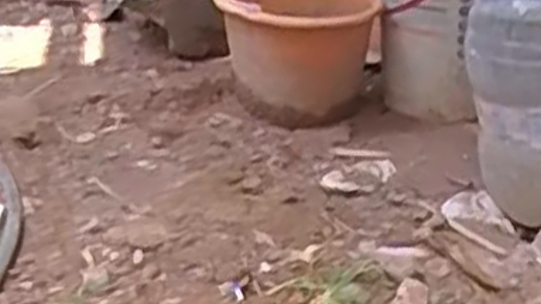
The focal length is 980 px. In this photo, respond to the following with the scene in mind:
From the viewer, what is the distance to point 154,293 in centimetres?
128.0

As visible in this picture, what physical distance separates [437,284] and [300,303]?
18.6 centimetres

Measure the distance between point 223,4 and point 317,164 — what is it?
0.33m

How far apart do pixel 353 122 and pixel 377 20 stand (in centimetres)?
19.1

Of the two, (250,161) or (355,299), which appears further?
(250,161)

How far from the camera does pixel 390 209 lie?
1.50m

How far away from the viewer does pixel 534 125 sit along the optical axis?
1295mm

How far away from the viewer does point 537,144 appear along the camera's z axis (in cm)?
131.5

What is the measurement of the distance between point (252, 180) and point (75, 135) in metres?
0.39

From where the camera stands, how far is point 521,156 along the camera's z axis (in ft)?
4.34

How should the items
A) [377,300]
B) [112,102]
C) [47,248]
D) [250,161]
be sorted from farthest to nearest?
[112,102] > [250,161] > [47,248] > [377,300]

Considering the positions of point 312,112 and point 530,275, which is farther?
point 312,112

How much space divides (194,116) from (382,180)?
0.41 metres

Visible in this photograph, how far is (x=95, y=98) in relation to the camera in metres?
1.83

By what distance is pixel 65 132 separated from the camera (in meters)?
1.82

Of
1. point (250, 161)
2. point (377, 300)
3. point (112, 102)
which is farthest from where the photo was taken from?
point (112, 102)

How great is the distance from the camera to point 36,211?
5.105 ft

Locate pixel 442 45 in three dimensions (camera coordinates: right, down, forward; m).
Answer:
(0.316, -0.195, 1.784)

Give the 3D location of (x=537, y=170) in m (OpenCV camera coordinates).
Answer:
(0.372, 0.025, 1.343)

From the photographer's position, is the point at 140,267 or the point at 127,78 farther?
the point at 127,78

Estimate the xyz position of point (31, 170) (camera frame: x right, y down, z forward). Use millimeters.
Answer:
(-428, 34, 1780)

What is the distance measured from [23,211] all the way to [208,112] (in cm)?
45.4

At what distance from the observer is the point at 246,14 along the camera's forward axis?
1.69 m
